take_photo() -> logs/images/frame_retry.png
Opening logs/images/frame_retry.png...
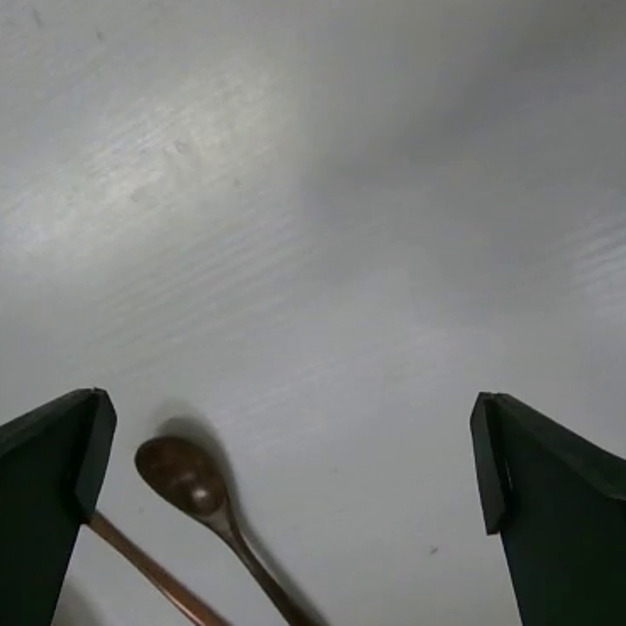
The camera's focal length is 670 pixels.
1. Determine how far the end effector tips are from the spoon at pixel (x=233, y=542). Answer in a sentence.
I'd put it at 18.6 centimeters.
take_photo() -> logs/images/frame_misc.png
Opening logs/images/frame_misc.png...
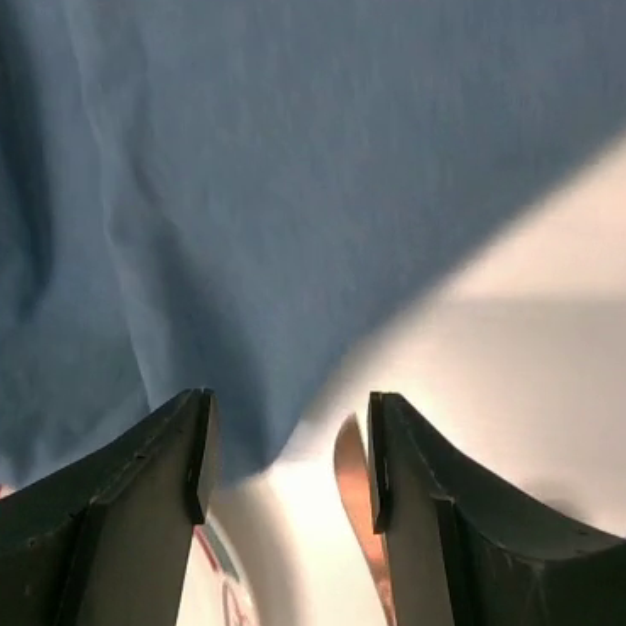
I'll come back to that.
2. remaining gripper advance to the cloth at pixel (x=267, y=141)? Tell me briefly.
13.3 centimeters more.
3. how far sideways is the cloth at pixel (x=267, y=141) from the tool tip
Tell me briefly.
Estimate: 1.3 centimeters to the left.
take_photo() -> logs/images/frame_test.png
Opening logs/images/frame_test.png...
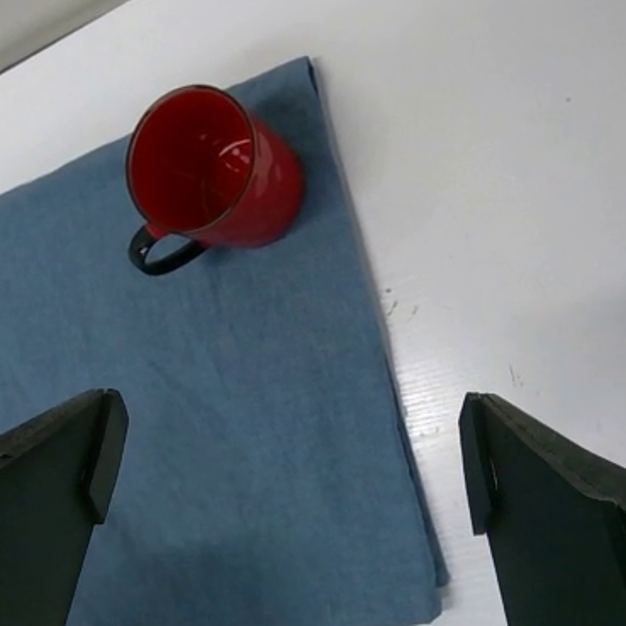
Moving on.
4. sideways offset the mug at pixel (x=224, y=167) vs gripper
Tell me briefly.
6.0 centimeters to the left, approximately.
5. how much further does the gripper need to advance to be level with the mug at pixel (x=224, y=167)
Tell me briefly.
Roughly 30.5 centimeters.
